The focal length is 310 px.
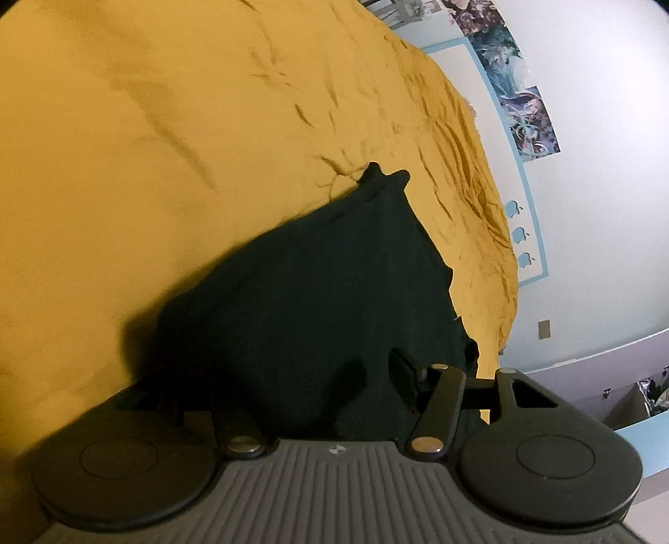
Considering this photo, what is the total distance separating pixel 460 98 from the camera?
124.7 centimetres

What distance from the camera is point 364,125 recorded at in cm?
32.4

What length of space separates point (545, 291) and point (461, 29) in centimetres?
170.9

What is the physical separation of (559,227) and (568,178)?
0.320 meters

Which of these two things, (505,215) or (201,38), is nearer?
(201,38)

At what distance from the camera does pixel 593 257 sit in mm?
1504

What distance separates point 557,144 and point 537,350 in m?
1.420

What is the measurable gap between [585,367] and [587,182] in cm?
112.7

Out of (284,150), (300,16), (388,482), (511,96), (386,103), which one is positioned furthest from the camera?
(511,96)

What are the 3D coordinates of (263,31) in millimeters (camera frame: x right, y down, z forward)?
(-50, -180, 165)

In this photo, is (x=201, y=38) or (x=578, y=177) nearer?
(x=201, y=38)

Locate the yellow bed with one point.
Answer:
[167,146]

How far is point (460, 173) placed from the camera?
1288 mm

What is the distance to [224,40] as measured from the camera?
0.127 m

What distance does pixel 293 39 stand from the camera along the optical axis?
0.202 meters

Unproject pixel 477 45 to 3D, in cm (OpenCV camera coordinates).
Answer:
(80.2, -134.1, 123.5)

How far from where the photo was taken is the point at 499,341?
4.723 feet

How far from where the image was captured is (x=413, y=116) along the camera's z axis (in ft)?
2.737
